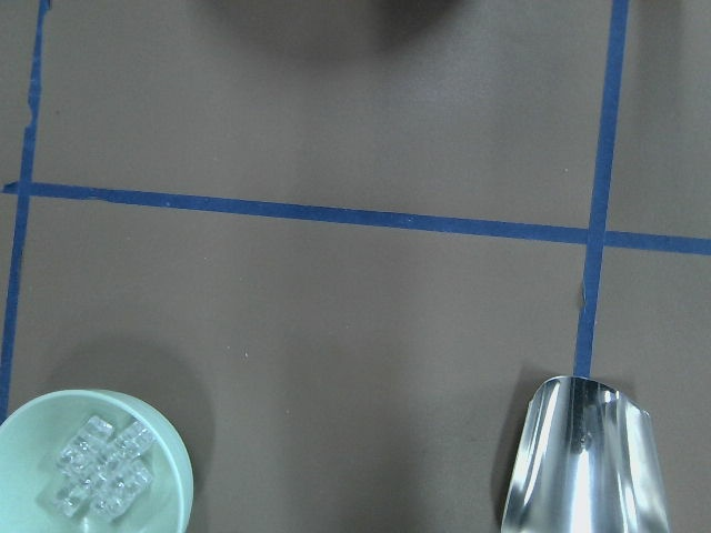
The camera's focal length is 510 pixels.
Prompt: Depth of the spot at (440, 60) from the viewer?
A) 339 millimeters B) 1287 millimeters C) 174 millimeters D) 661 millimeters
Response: A)

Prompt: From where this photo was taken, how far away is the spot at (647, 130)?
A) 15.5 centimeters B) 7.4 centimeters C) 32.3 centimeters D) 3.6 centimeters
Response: C)

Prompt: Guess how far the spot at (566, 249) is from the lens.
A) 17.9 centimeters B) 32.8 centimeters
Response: B)

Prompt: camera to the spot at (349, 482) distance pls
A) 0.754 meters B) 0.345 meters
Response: B)

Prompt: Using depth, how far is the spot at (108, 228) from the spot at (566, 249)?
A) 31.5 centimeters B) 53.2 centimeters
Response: A)

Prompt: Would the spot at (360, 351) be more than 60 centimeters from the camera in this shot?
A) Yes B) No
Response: B)

